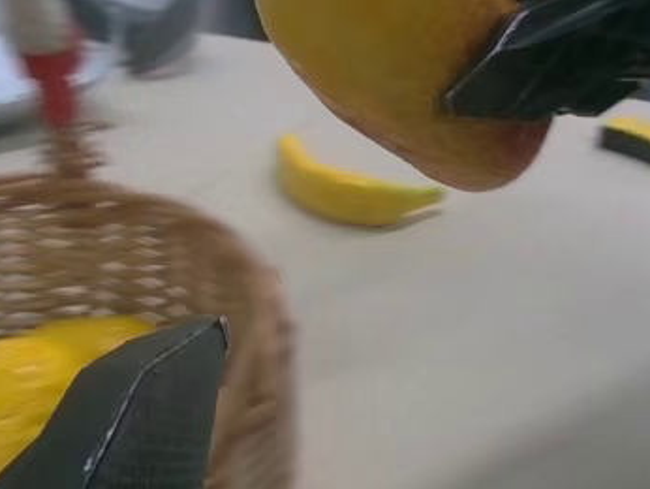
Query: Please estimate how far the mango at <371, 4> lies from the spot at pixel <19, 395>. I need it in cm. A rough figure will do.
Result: 15 centimetres.
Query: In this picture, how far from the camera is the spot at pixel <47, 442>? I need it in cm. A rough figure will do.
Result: 7 centimetres.
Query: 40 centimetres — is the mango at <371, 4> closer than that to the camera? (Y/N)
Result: Y.
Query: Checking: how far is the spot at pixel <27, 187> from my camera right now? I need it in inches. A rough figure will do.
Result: 12 inches.
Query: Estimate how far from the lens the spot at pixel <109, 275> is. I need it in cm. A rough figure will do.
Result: 32 centimetres.
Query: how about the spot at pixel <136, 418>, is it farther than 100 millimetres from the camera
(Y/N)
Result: N.
